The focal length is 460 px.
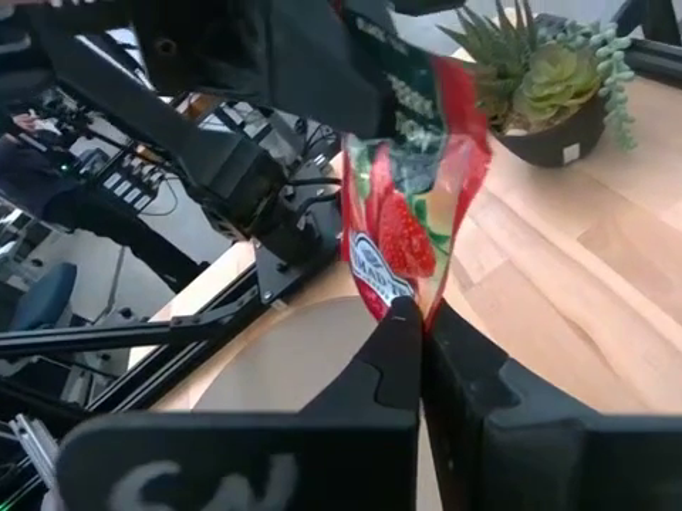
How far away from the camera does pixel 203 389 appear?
0.54m

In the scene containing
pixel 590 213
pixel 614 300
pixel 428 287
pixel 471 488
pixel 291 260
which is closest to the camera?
pixel 471 488

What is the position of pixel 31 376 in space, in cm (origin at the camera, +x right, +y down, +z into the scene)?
(-37.0, 14.6, 57.5)

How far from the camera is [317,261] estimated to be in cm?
51.8

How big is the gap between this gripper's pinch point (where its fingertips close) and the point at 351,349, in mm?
327

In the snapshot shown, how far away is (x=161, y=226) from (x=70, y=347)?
158.0 centimetres

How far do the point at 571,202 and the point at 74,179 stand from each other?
1.91m

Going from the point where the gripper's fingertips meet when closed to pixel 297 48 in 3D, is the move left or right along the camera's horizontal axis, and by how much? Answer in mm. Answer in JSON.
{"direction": "left", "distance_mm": 29}

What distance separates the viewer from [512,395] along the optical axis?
64mm

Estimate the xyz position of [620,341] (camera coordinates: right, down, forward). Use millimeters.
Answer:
(176, 54, 278)

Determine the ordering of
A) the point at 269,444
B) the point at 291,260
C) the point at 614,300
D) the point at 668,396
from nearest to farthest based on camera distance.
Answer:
the point at 269,444
the point at 668,396
the point at 614,300
the point at 291,260

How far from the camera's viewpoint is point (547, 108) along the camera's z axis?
35.0cm

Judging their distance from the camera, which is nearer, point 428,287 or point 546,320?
point 428,287

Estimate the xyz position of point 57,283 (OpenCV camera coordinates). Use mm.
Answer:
(-1442, 142, 2441)

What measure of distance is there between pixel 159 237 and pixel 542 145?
6.090ft

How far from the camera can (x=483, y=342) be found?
0.270 feet

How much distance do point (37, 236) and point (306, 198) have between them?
316.4 cm

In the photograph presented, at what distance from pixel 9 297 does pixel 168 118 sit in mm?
2551

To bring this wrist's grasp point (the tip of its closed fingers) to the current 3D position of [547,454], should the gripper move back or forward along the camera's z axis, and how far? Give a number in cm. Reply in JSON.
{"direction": "back", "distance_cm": 6.6}

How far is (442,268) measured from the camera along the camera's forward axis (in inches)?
3.91

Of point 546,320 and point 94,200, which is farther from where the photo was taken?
point 94,200

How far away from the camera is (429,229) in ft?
0.34

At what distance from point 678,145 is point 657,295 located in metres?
0.13

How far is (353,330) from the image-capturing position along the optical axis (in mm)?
442

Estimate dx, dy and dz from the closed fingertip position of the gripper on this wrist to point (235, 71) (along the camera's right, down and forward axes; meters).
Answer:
(-0.050, -0.076, 0.037)

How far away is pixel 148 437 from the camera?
0.116ft

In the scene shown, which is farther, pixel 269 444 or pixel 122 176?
pixel 122 176
